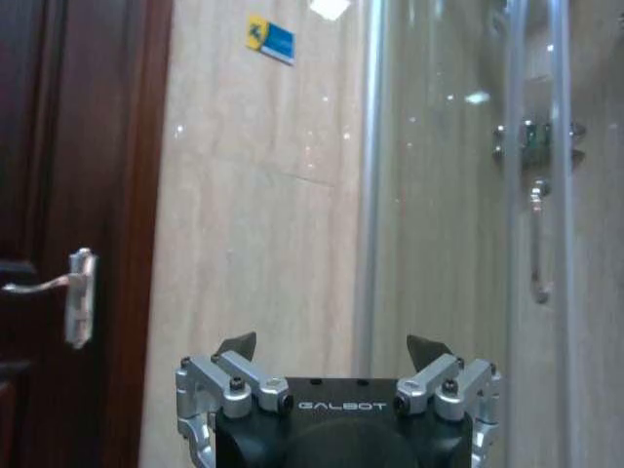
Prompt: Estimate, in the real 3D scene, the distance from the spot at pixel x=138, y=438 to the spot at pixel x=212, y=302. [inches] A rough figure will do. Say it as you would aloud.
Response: Nine inches.

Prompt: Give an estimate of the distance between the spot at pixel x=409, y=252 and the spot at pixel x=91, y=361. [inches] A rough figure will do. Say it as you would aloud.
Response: Twenty-eight inches.

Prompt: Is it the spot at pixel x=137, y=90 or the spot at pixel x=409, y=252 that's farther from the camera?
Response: The spot at pixel x=409, y=252.

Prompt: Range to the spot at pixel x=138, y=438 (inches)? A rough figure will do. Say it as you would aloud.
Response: Twenty-two inches.

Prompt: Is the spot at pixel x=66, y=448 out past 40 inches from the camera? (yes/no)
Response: No.

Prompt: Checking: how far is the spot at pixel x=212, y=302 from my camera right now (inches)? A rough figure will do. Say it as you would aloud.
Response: Twenty-six inches.

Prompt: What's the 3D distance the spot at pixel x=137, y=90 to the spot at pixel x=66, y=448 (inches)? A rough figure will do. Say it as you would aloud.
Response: Twenty-one inches.

